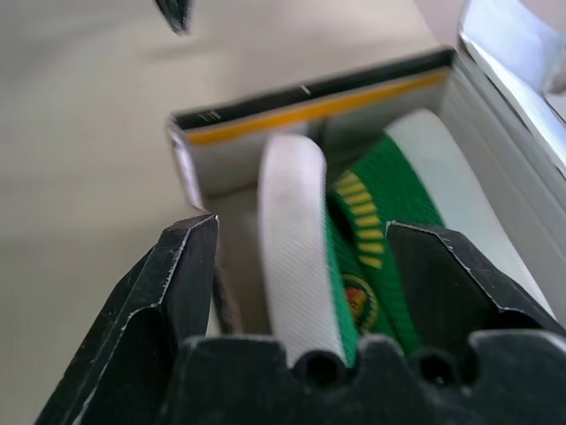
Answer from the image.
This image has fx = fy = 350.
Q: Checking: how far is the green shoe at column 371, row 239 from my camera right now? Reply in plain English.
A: From where the picture was taken, the green shoe at column 371, row 239 is about 14.7 centimetres away.
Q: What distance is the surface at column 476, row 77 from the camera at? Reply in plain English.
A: The surface at column 476, row 77 is at a depth of 14.2 centimetres.
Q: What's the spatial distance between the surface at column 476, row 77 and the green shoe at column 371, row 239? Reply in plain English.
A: The distance separating the surface at column 476, row 77 and the green shoe at column 371, row 239 is roughly 7.9 centimetres.
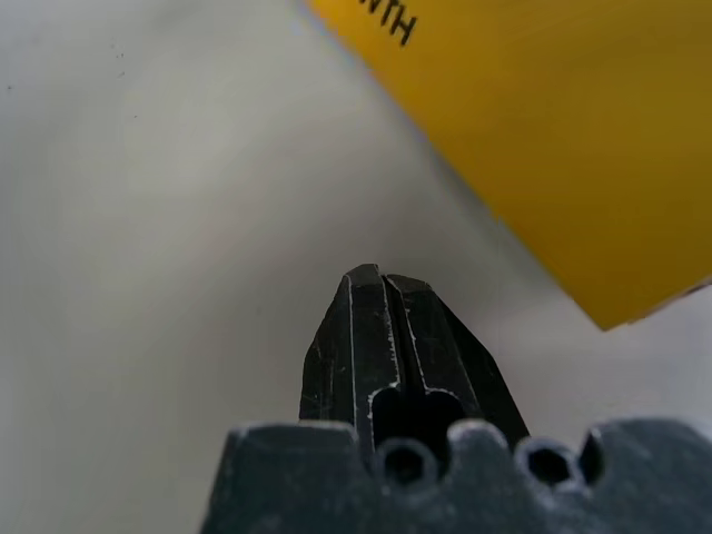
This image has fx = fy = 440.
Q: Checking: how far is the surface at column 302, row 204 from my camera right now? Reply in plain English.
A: From where the picture was taken, the surface at column 302, row 204 is about 11.2 centimetres away.
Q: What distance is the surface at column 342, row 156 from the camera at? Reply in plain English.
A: The surface at column 342, row 156 is at a depth of 11.4 centimetres.
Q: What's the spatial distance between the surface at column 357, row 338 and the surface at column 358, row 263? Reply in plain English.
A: The distance separating the surface at column 357, row 338 and the surface at column 358, row 263 is roughly 3.9 centimetres.
